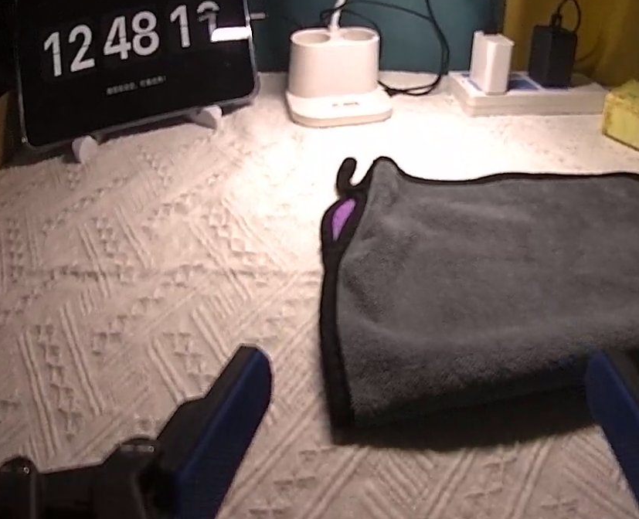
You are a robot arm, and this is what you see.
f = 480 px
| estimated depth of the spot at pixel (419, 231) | 302 millimetres |
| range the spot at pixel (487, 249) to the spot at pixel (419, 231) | 46 millimetres |
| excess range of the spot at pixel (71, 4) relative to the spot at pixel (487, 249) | 96 millimetres |
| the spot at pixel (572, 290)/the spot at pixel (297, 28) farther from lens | the spot at pixel (297, 28) |
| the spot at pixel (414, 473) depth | 194 millimetres |
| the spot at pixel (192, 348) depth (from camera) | 252 millimetres |
